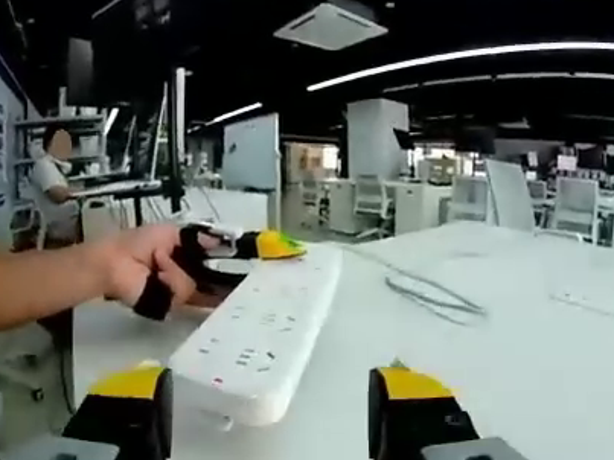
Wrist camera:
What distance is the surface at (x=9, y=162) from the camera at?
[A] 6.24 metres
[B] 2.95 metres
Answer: B
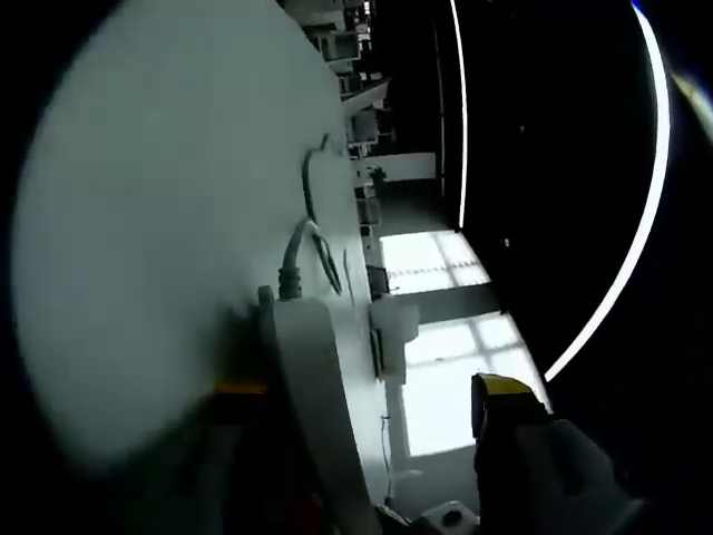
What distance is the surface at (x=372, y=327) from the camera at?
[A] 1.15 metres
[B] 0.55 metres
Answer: A
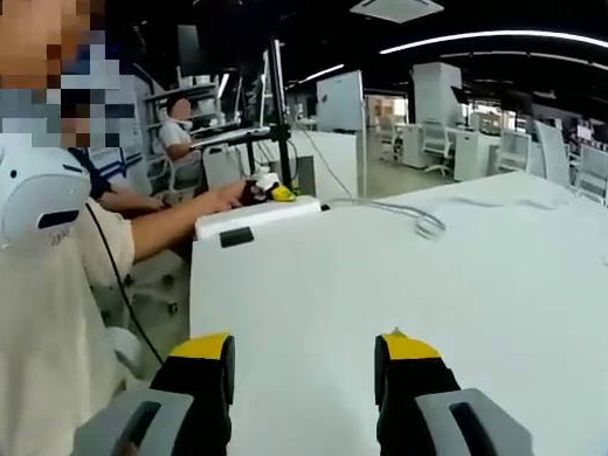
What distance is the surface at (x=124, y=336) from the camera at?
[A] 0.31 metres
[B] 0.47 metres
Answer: A
